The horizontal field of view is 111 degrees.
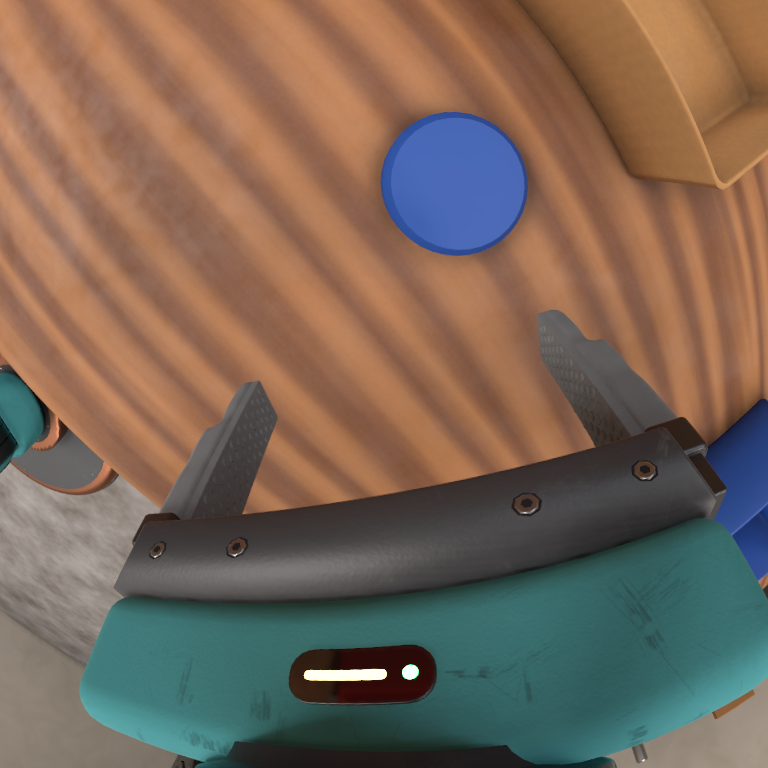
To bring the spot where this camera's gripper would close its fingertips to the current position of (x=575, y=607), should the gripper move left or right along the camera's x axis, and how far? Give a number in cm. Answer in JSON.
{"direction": "right", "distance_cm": 1.8}

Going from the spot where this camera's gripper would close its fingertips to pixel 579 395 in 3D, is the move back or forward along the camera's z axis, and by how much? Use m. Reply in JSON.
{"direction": "back", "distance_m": 0.045}

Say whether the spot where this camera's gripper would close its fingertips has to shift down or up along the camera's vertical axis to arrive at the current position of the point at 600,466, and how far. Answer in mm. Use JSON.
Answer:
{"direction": "down", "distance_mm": 20}

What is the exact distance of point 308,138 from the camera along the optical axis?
0.208 meters

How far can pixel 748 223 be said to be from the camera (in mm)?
232

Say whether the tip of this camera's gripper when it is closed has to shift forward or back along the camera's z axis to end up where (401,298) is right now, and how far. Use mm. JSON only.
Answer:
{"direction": "forward", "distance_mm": 109}

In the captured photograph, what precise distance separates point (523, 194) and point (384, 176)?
83 mm

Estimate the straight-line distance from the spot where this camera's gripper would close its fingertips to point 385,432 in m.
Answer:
0.166

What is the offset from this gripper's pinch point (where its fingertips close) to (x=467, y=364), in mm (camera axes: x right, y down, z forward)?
(56, -8, 135)

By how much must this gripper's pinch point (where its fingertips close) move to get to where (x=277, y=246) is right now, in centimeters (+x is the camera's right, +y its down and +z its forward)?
(-7.5, -8.3, 8.8)

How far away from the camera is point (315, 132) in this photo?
207 millimetres

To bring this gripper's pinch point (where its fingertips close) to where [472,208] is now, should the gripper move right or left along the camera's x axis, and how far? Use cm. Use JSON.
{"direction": "right", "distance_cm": 4.6}

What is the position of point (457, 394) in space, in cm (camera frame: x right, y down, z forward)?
(5.6, 0.8, 29.9)

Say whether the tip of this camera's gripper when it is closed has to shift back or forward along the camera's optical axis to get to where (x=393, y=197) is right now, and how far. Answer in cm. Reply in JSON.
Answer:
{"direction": "forward", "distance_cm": 5.6}

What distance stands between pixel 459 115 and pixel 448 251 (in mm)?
84

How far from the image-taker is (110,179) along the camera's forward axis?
205 mm

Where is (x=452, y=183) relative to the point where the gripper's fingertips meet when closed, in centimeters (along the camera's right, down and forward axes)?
(3.4, -10.9, 5.3)

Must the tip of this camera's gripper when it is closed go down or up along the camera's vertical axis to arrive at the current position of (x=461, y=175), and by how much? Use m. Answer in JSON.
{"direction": "up", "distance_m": 0.114}

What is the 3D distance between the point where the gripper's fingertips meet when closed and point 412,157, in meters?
0.130
